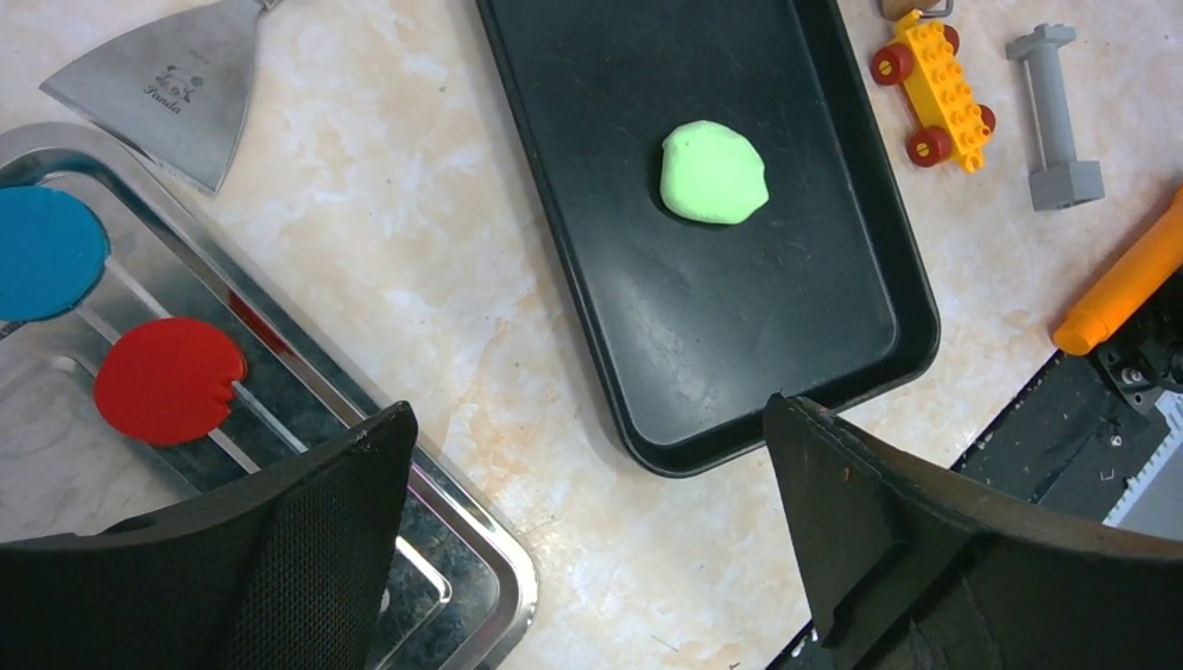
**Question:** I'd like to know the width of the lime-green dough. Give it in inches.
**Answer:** 2.6 inches

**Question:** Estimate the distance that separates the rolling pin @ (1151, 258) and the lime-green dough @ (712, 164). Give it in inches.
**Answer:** 14.9 inches

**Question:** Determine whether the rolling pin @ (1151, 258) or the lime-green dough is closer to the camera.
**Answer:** the lime-green dough

